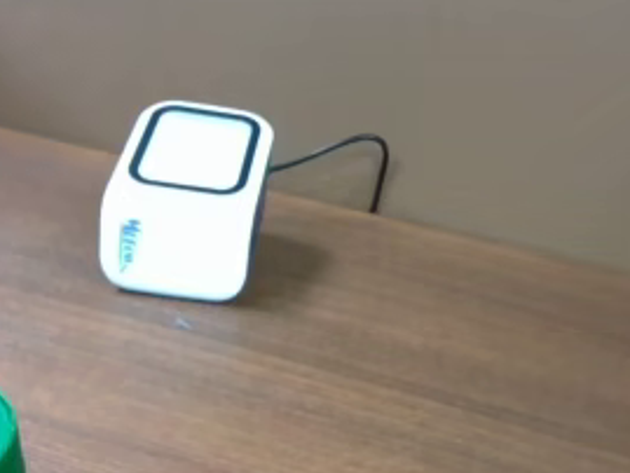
Give the depth of the point at x=488, y=10 relative to the camera. No need to be exact.
55 centimeters
Need depth of the point at x=80, y=186 from the camera. No need to be exact.
62 centimeters
Guess how far the point at x=64, y=38 is from the lens. No need to be exact.
68 centimeters
Give me the range from the camera to the point at x=284, y=80. No need to be exact.
62 centimeters
quick q: the point at x=586, y=144 under 30 centimeters from the cam? Answer yes or no.
no
Please report the distance between the lens and the point at x=441, y=289. No need to be exact.
53 centimeters
What depth would a depth sensor at the camera report for the point at x=441, y=59? No need to be exact.
57 centimeters
